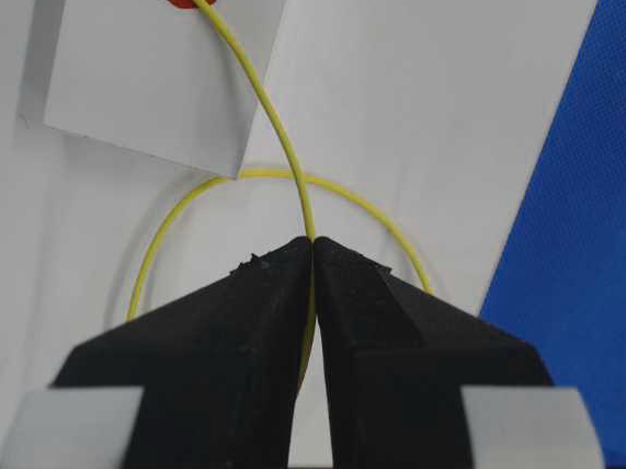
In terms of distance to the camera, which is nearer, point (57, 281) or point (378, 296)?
point (378, 296)

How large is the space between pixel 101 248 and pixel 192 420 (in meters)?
0.158

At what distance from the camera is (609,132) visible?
22.2 cm

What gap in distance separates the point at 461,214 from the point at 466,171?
0.045 feet

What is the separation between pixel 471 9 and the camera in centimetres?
20.4

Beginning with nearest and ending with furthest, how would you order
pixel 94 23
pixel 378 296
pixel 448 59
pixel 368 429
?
pixel 368 429 < pixel 378 296 < pixel 94 23 < pixel 448 59

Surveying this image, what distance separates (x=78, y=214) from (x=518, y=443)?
17.2cm

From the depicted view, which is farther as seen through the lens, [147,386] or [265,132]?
[265,132]

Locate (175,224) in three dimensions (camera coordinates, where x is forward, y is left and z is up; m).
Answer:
(0.214, 0.042, 0.003)

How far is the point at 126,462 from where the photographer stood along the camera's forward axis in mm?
62

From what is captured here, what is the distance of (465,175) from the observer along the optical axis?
0.218 meters

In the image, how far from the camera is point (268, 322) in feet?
0.302

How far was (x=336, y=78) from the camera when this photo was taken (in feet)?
0.676

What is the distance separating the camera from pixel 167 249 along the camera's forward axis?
0.216 metres

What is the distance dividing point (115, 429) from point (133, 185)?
0.497 ft

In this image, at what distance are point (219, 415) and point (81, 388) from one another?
0.050ft

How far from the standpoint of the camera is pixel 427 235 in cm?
22.3

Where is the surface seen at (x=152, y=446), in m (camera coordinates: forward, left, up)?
(0.063, 0.015, -0.019)

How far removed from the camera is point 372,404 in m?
0.070

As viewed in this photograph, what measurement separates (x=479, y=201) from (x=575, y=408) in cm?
15.7

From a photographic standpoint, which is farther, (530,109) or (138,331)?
(530,109)

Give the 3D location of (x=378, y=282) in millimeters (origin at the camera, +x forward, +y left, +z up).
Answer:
(119, -11, -8)

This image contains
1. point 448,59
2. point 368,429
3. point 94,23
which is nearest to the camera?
point 368,429
